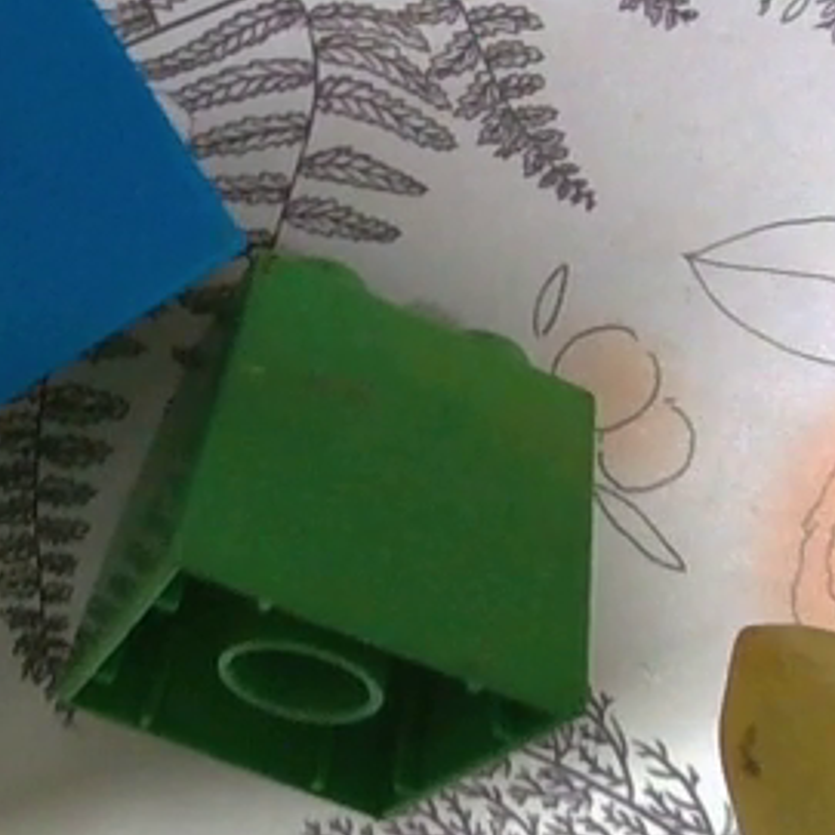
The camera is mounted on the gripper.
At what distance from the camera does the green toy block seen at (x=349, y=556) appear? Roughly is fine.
I'd estimate 8 centimetres.
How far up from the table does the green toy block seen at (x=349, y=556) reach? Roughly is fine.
Its top is 3 centimetres up.
